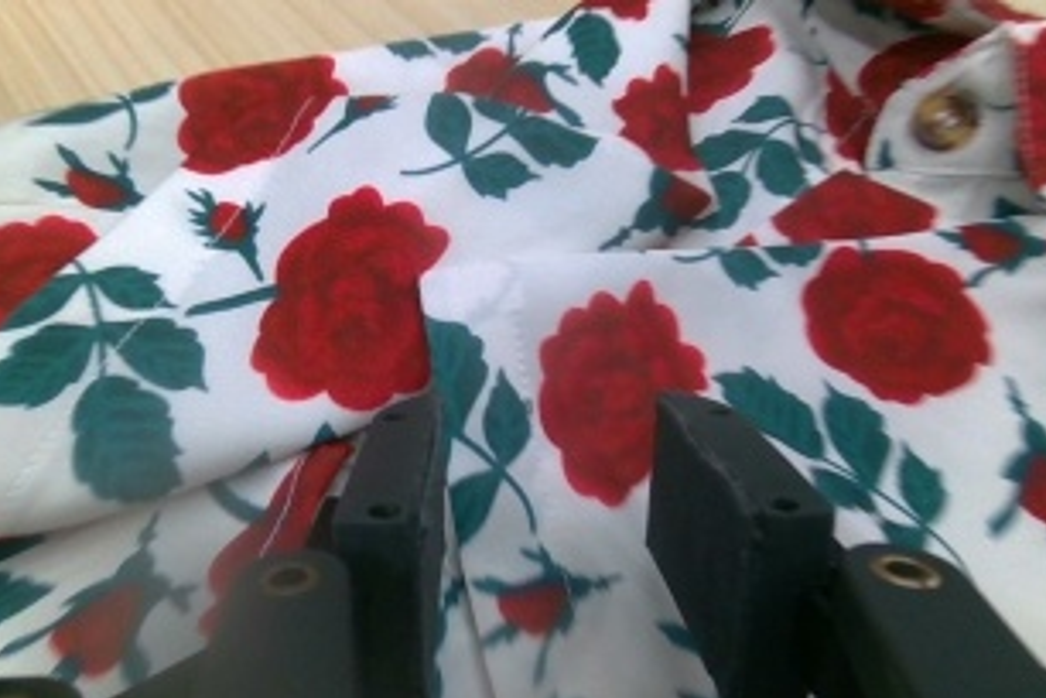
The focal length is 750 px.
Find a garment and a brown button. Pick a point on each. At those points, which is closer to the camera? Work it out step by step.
Garment: at (514, 343), depth ≈ 12.3 cm
Brown button: at (941, 114), depth ≈ 15.3 cm
Depths: 12.3 < 15.3
Closer to the camera: garment
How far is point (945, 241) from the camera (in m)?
0.141
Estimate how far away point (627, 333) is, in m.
0.127
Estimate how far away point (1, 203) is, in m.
0.133
